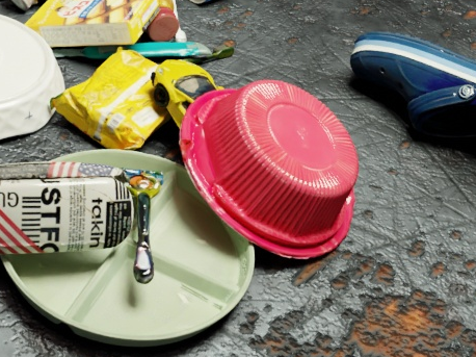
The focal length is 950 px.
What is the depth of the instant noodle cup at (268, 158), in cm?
90.4
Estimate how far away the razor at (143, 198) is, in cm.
84.0
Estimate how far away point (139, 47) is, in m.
1.103
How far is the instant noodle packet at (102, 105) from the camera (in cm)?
100.5
